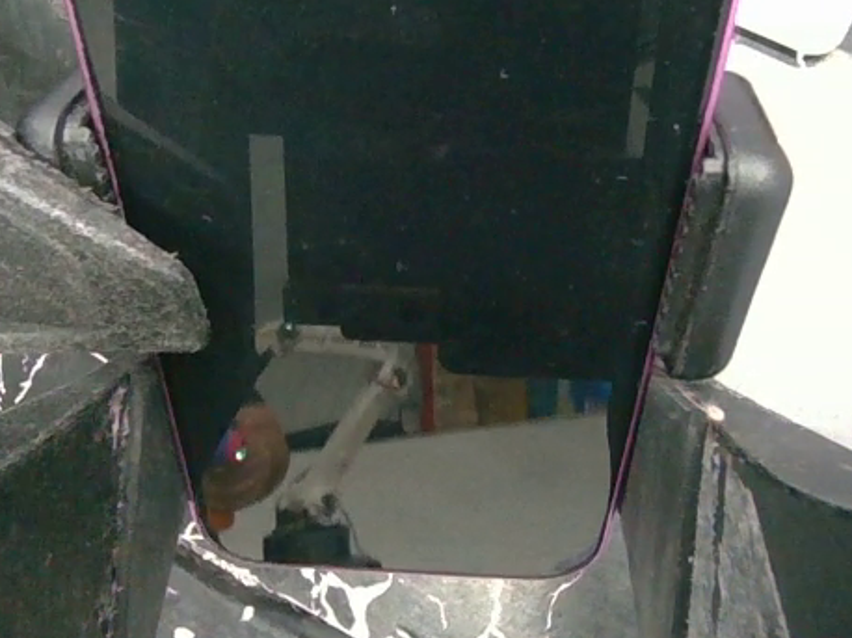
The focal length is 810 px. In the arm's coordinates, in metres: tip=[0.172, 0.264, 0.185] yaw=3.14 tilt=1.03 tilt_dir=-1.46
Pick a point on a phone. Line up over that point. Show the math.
Phone: at (386, 127)
Going straight down, the gripper lands at: (407, 341)
Error right in the picture ≈ 0.011 m, after correcting for the viewing angle (in raw pixels, the point is left of the landing spot)
Error up in the picture ≈ 0.022 m
Picture right, in the arm's axes = (cos(yaw), sin(yaw)) = (cos(3.14), sin(3.14)) = (-1.000, 0.002)
Picture up, in the arm's axes = (-sin(yaw), cos(yaw)) = (-0.002, -1.000)
Move = error right * picture right + error up * picture up = 0.011 * (-1.000, 0.002) + 0.022 * (-0.002, -1.000) = (-0.011, -0.022) m
Goal = tip + move = (0.172, 0.264) + (-0.011, -0.022) = (0.161, 0.242) m
Distance to move = sqrt((-0.011)^2 + (-0.022)^2) = 0.025 m
Already lined up (within 0.02 m)? 0.025 >= 0.02, so no
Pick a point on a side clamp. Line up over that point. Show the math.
Side clamp: at (730, 239)
Going straight down, the gripper lands at: (407, 341)
Error right in the picture ≈ 0.051 m
Error up in the picture ≈ 0.010 m
Picture right, in the arm's axes = (cos(yaw), sin(yaw)) = (cos(3.14), sin(3.14)) = (-1.000, 0.002)
Picture up, in the arm's axes = (-sin(yaw), cos(yaw)) = (-0.002, -1.000)
Move = error right * picture right + error up * picture up = 0.051 * (-1.000, 0.002) + 0.010 * (-0.002, -1.000) = (-0.051, -0.010) m
Goal = tip + move = (0.172, 0.264) + (-0.051, -0.010) = (0.121, 0.254) m
Distance to move = sqrt((-0.051)^2 + (-0.010)^2) = 0.052 m
Already lined up (within 0.02 m)? 0.052 >= 0.02, so no
